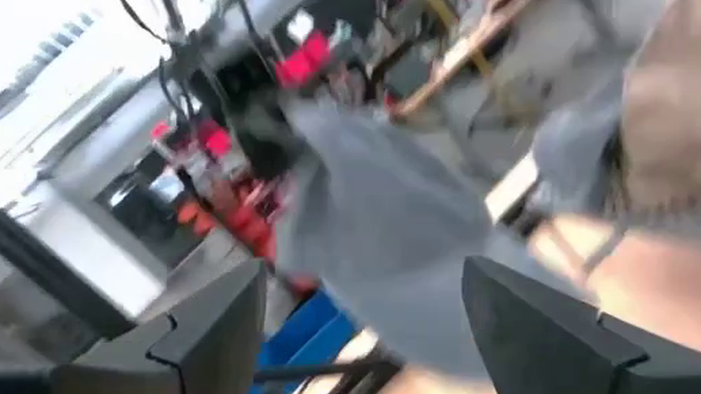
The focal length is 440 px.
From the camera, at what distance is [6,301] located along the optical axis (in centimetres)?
446.1

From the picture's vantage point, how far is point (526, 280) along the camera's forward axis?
89 mm

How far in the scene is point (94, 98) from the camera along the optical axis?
14.095ft

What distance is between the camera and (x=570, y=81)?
3025mm

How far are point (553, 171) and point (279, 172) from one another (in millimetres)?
351

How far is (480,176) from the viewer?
2918 mm

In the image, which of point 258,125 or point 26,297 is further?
point 26,297

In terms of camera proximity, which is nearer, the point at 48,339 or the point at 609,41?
the point at 609,41

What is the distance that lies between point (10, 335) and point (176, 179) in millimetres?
3489

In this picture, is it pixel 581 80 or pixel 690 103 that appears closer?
pixel 690 103

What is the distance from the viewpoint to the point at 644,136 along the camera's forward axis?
0.397m

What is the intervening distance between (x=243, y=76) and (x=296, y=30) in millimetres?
4949

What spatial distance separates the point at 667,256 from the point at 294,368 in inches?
20.77

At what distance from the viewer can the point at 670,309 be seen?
0.500 meters

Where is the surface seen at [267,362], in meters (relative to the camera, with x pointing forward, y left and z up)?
(2.456, 0.478, -0.946)

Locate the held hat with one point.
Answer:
(387, 225)

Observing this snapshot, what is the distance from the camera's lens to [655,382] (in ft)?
0.179

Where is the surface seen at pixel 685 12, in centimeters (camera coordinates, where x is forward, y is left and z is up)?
(37.4, -27.3, 15.1)
